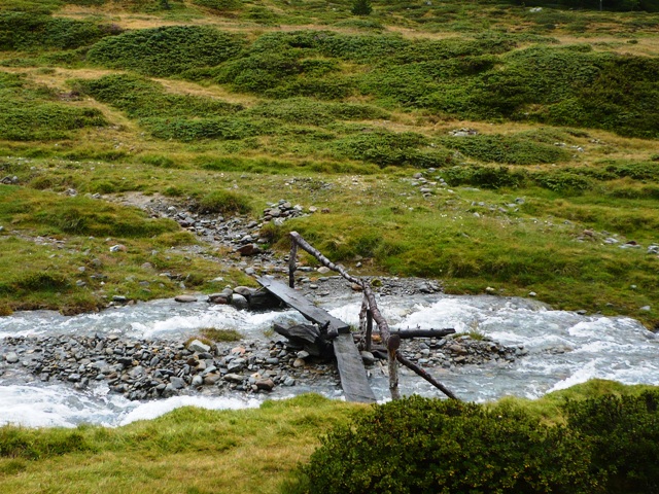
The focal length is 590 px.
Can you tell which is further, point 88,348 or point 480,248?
point 480,248

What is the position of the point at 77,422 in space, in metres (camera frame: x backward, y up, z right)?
(-11.73, -3.49, -5.01)

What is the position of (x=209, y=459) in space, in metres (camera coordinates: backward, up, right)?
(-9.17, -3.31, -1.87)

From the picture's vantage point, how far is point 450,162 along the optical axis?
3428cm

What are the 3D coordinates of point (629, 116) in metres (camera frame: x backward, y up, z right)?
(-42.38, 9.36, 21.57)

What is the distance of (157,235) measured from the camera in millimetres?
24328

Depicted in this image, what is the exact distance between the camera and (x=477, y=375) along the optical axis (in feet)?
49.3

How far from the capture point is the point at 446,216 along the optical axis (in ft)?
84.8

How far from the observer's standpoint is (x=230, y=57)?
54719 millimetres

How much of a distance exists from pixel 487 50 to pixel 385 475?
5379 cm

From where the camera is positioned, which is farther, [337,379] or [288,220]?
[288,220]

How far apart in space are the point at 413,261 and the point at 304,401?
1130cm

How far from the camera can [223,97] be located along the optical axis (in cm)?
4709

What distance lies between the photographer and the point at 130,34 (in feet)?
193

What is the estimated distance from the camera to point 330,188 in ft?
95.1

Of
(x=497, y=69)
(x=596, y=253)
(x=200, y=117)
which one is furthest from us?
(x=497, y=69)

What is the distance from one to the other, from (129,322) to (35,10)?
61.7 metres

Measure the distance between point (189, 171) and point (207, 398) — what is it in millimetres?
21747

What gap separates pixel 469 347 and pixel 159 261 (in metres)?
11.6

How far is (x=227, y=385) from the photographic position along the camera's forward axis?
44.9ft

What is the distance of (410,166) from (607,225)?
37.3 ft

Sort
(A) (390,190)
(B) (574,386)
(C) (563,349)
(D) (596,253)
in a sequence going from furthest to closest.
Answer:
(A) (390,190) → (D) (596,253) → (C) (563,349) → (B) (574,386)

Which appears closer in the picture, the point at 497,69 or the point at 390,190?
the point at 390,190
